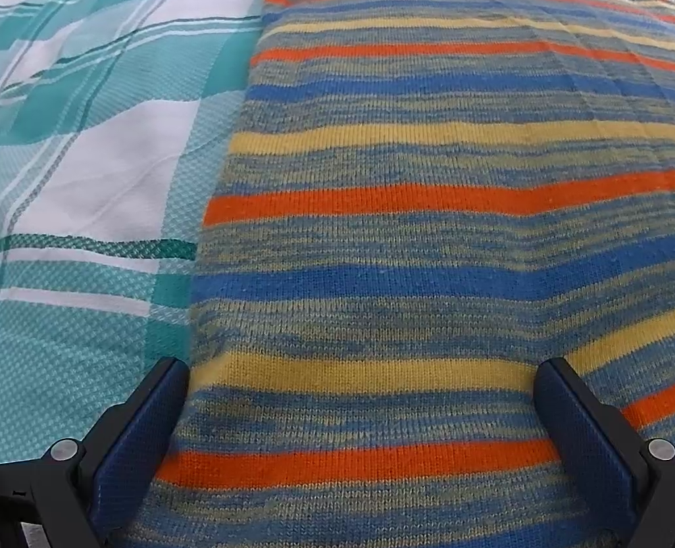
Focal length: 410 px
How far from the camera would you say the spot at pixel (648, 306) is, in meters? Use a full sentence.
The spot at pixel (648, 306) is at a depth of 0.092m.
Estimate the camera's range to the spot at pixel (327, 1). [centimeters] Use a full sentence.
The depth of the spot at pixel (327, 1) is 18.9cm.
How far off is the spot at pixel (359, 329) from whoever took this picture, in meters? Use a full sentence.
The spot at pixel (359, 329) has a depth from the camera of 0.100m.
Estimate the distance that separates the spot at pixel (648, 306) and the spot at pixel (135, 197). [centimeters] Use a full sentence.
As the crow flies, the spot at pixel (648, 306) to the spot at pixel (135, 197) is 17.4cm.
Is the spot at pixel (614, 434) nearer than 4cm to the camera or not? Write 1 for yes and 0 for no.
0
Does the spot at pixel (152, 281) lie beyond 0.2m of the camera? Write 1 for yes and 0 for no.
0
